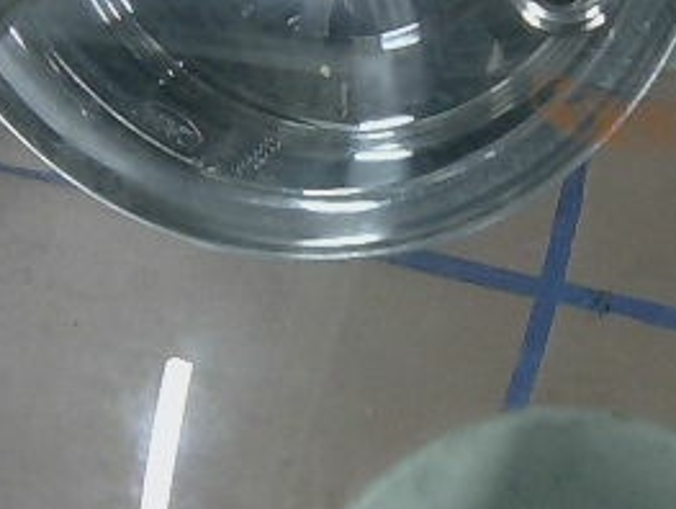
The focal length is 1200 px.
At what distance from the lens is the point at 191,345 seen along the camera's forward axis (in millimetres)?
517

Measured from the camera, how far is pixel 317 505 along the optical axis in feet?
1.761

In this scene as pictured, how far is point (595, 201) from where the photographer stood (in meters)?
0.485

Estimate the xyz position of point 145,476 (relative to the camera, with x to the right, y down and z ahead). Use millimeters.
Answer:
(-83, 96, 530)

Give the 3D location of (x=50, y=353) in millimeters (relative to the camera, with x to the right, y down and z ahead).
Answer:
(-119, 41, 515)

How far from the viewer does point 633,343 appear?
0.499m

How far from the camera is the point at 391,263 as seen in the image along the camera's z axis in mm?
510

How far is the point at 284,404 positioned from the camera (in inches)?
20.66

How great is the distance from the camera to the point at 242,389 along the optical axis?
52.1 centimetres

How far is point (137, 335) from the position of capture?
0.515 meters

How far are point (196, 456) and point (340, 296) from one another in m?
0.093

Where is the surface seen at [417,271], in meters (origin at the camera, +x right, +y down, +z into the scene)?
(0.034, 0.007, 0.508)

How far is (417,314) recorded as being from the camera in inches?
20.20

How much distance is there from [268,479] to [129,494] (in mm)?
60
